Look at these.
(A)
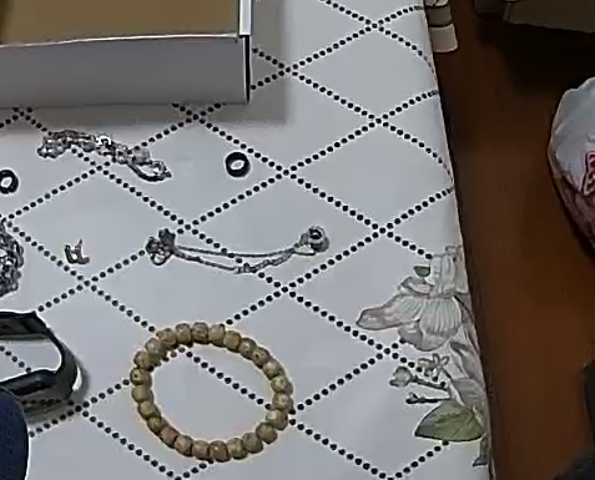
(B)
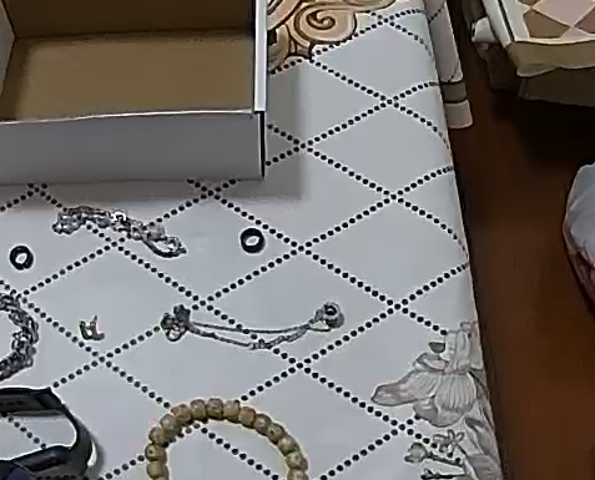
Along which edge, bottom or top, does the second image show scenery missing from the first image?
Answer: Top
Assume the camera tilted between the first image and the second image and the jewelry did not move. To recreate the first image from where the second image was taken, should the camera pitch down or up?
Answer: Down
